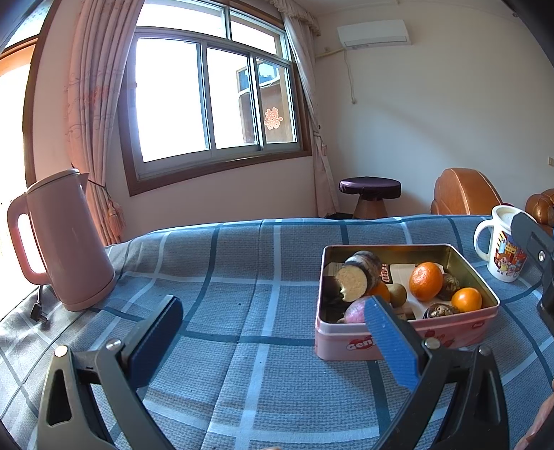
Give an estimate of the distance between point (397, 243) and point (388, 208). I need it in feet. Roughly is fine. 7 feet
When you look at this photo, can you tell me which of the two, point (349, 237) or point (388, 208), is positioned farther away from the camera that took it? Point (388, 208)
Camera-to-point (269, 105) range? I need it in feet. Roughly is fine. 6 feet
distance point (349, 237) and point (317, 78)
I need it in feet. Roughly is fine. 8 feet
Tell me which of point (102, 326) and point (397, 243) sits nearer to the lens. Point (102, 326)
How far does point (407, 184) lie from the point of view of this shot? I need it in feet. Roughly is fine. 7 feet
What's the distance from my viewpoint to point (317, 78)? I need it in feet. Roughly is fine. 7 feet
